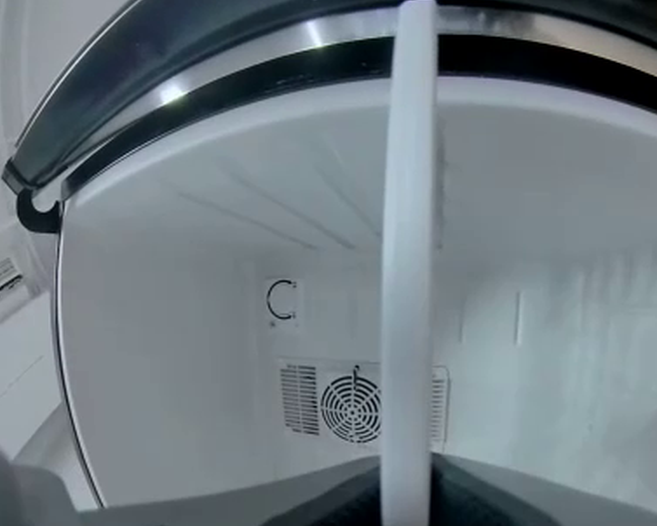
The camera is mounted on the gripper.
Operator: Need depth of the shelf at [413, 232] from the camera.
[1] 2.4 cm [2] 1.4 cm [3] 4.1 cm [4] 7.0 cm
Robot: [4] 7.0 cm
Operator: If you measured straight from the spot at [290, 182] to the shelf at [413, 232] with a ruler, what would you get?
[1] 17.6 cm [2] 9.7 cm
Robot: [2] 9.7 cm
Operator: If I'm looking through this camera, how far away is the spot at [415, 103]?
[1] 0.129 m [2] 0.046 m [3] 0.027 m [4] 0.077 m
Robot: [4] 0.077 m
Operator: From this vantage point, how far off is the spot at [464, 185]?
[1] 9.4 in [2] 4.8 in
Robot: [2] 4.8 in
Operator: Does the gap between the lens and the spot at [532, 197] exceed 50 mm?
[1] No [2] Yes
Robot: [2] Yes
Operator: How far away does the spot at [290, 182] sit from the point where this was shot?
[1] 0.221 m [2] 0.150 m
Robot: [2] 0.150 m
